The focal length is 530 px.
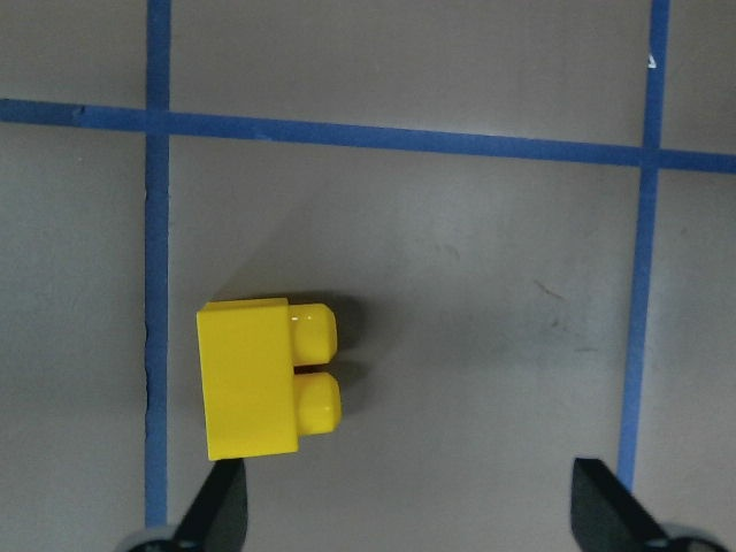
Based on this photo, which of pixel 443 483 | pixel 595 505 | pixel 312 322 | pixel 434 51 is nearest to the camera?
pixel 595 505

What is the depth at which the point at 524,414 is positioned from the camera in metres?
0.27

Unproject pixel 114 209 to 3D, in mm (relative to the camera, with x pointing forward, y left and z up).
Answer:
(237, 114, 30)

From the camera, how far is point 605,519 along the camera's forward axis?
0.12 m

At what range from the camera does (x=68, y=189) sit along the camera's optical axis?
0.23 meters

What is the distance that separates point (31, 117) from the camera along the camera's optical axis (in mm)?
229

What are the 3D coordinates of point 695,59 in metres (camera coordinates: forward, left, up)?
(0.267, -0.163, 0.110)

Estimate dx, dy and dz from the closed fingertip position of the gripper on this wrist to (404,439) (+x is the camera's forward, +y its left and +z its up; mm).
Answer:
(105, -4, -23)

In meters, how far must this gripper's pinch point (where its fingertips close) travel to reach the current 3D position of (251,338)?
0.09

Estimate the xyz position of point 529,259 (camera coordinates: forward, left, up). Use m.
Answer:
(0.265, -0.079, 0.009)

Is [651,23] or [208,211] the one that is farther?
[651,23]

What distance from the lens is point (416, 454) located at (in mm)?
267

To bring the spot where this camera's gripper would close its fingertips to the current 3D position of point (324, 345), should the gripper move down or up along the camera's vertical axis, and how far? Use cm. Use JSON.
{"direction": "up", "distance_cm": 2.9}

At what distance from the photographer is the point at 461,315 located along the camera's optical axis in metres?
0.26

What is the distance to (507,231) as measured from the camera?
26.2cm

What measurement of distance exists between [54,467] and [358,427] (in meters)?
0.14

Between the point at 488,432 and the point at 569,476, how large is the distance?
0.171 feet

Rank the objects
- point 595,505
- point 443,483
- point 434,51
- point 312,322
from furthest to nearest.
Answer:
point 443,483, point 434,51, point 312,322, point 595,505

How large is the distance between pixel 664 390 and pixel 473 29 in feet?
0.69

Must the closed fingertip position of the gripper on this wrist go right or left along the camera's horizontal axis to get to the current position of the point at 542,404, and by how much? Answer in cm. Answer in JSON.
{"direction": "right", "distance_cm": 7.5}

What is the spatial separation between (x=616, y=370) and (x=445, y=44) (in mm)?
185

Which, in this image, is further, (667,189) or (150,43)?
(667,189)

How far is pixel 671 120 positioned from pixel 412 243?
0.15m

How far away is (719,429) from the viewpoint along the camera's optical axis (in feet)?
0.95

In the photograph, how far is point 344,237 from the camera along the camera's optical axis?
252mm

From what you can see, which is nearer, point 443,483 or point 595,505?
point 595,505

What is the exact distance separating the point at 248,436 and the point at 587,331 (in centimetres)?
17.3
